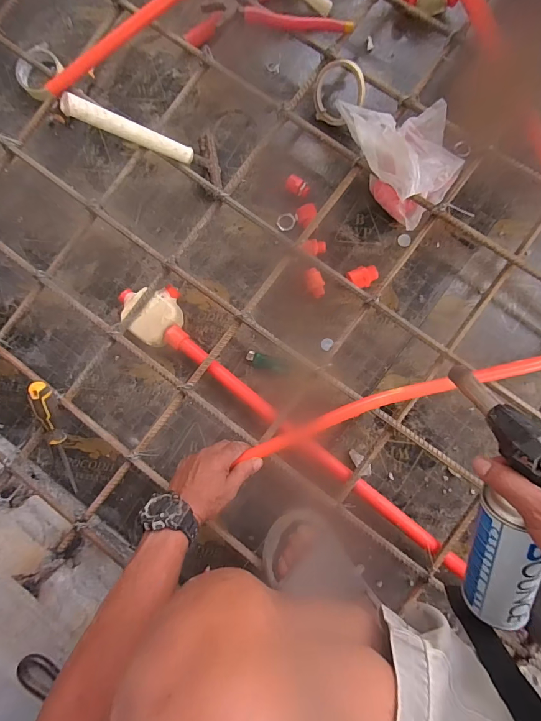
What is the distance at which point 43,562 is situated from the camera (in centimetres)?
56.6

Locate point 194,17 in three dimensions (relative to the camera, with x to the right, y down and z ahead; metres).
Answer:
(-0.150, -0.682, 0.719)

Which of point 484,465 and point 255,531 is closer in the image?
point 484,465

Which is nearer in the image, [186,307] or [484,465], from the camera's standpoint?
[484,465]

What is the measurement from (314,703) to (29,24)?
43.75 inches

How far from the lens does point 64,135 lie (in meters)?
0.721

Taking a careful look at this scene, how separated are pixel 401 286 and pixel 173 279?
0.407 metres

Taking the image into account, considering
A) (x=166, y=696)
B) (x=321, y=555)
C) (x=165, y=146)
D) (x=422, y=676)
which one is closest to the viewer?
(x=166, y=696)

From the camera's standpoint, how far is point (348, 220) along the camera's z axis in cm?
64.3

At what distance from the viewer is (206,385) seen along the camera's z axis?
0.635 m

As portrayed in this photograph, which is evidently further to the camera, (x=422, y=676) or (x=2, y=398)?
(x=2, y=398)

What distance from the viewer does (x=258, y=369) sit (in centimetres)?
64.7

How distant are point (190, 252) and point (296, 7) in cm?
49.8

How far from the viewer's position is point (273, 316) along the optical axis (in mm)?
653

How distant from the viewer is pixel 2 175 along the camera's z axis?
0.692 m

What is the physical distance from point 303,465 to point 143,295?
390 mm

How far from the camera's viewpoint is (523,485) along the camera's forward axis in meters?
0.312

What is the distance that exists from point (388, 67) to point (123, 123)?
48.6 centimetres

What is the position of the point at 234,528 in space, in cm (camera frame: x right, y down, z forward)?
(-6.2, 29.1, 62.8)

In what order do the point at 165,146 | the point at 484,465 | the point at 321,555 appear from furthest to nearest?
the point at 165,146, the point at 321,555, the point at 484,465

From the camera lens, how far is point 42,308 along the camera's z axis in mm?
679

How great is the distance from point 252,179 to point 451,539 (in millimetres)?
684

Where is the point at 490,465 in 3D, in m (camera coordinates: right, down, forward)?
(0.205, 0.098, 0.338)
